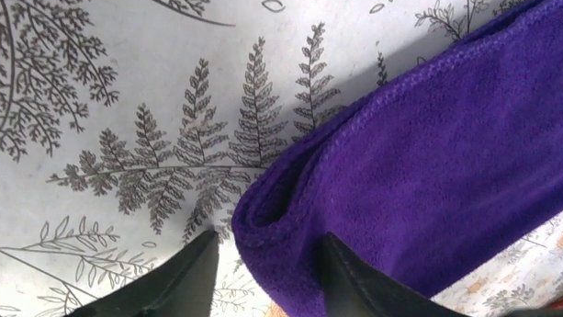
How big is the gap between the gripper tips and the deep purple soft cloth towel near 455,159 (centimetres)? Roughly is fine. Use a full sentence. Right now, the deep purple soft cloth towel near 455,159 is 9 centimetres from the gripper tips.
